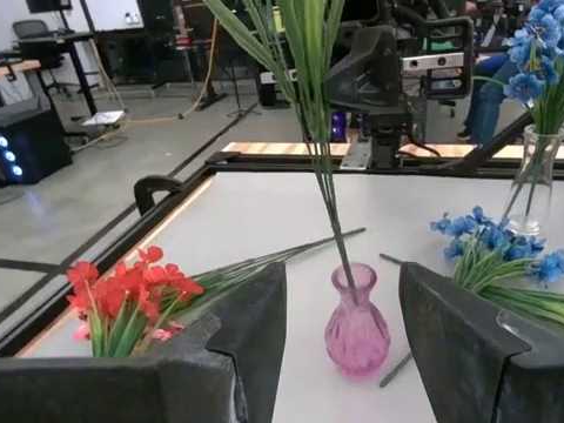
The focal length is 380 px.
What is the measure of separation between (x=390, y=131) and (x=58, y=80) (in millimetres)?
5244

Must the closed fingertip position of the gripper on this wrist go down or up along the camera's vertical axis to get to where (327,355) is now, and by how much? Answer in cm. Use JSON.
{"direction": "down", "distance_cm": 12.5}

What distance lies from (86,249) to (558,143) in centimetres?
238.5

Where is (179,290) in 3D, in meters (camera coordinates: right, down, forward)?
(-0.118, 0.092, 0.450)

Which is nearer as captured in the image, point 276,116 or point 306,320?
point 306,320

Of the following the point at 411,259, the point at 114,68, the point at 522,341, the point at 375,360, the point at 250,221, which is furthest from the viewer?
the point at 114,68

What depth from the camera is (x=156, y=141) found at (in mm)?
3848

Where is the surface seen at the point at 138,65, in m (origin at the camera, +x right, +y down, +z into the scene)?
(-1.903, -1.944, 5.193)

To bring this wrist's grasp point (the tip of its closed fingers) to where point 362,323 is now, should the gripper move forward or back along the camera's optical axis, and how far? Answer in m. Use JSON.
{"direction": "forward", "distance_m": 0.219}

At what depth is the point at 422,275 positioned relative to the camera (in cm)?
9.1

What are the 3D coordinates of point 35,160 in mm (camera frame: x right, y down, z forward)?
(-2007, -417, 3239)

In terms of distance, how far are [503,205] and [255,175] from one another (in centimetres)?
45.5

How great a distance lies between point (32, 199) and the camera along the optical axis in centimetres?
300.5

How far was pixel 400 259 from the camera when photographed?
1.634 ft

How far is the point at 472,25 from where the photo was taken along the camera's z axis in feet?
0.92

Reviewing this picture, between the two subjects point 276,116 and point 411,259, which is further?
point 276,116

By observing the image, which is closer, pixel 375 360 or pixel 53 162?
pixel 375 360

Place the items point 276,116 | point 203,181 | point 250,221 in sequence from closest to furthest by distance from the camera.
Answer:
1. point 250,221
2. point 203,181
3. point 276,116

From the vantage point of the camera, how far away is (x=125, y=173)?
10.640 ft

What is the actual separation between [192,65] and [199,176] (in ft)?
15.18

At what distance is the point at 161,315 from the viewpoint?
42.9 centimetres

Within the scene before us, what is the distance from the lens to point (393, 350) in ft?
1.23

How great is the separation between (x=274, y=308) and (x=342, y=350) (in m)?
0.28

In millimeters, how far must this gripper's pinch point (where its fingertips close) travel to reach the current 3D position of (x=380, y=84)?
201

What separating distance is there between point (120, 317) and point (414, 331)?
1.216ft

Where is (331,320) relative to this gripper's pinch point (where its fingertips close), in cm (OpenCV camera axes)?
(2.9, 8.2, 24.4)

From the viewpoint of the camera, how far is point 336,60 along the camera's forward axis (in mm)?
282
